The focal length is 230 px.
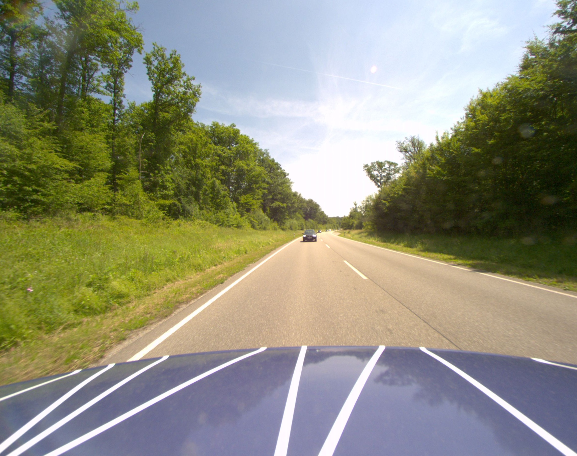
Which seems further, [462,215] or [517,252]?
[462,215]

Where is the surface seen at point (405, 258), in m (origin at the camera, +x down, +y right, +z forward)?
(1.62, 6.35, 11.95)

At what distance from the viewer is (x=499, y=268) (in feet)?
29.0

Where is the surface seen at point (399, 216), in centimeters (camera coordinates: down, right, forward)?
(-144, 1404, 2804)

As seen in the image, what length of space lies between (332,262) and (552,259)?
8536mm

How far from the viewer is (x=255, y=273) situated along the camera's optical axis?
29.7ft

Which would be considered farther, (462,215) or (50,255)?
(462,215)

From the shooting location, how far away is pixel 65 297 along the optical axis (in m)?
5.99

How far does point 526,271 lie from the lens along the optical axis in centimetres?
795

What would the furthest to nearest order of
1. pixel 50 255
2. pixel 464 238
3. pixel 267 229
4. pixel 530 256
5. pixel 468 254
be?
pixel 267 229 → pixel 464 238 → pixel 468 254 → pixel 530 256 → pixel 50 255

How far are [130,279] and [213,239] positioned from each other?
1194cm

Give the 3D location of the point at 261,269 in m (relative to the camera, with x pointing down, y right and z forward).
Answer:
(1.78, -1.13, 10.04)

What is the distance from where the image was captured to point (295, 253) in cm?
1618

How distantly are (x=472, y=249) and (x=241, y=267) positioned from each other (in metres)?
13.1

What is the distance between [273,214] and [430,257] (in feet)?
210

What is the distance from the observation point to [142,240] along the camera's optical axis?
42.3 ft

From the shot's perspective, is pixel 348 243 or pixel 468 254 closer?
pixel 468 254

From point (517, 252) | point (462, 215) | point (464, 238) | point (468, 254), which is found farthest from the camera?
point (462, 215)

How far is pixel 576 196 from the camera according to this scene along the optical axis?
1149cm

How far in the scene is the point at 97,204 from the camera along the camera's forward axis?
46.2 ft

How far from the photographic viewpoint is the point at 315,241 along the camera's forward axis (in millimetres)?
29330

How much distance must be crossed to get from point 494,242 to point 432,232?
11.4m

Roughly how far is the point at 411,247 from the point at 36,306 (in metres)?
19.2
